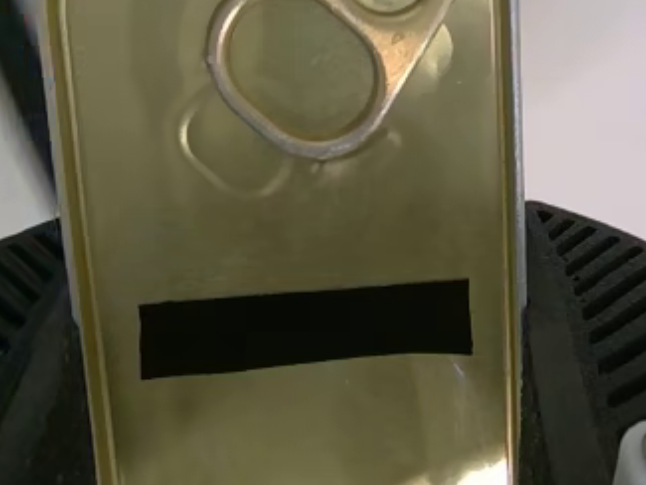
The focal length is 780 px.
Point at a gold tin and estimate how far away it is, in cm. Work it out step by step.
Location: (283, 14)
Endpoints: (67, 246), (522, 229)
Size in the image = √((522 - 67)² + (246 - 229)²) = 455 px
Actual size ≈ 5.4 cm
Distance from the camera = focal length · actual size / size in the image = 780 · 5.4 / 455 = 9.3 cm
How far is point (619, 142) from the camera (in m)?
0.22
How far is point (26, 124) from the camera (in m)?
0.22
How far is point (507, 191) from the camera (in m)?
0.09
